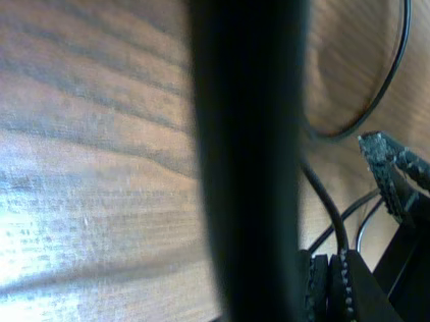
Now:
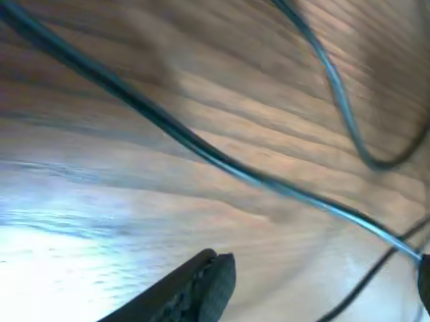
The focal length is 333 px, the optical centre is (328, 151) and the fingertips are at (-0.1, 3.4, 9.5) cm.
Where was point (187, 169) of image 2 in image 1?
[110, 119]
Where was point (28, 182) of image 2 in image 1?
out of view
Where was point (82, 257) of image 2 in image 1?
out of view
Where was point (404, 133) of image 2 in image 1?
[351, 106]
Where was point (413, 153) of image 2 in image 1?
[355, 126]
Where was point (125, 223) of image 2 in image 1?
[27, 176]
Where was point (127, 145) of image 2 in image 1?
[35, 84]
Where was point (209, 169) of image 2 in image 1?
[137, 122]
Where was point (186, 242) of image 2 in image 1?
[107, 203]
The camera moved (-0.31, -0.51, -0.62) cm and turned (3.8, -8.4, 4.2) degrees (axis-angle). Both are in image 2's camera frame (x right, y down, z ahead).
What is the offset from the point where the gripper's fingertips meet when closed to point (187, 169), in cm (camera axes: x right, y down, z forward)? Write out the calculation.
Same point in image 1: (110, 119)
Lens distortion: small, but the shift is too small to rely on once the turn is undone
Depth ≈ 13.5 cm
Right of the camera = (x - centre x) × depth / focal length = (187 - 328) × 13.5 / 333 = -5.7 cm
Down from the camera = (y - centre y) × depth / focal length = (169 - 151) × 13.5 / 333 = 0.7 cm
From the fingertips = (right, down, depth) - fingertips = (-5.7, 0.7, 13.5) - (-0.1, 3.4, 9.5) = (-5.6, -2.7, 4.0) cm
Would the fingertips close on that exact spot? no
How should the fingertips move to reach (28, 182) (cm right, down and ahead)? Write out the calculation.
Same point in image 1: out of view, so can't triangulate
Depth ≈ 10.0 cm
Right of the camera ≈ -9.2 cm
Down from the camera ≈ 1.0 cm
From the fingertips = (right, down, depth) - fingertips = (-9.2, 1.0, 10.0) - (-0.1, 3.4, 9.5) = (-9.1, -2.4, 0.5) cm
Would the fingertips close on that exact spot? no
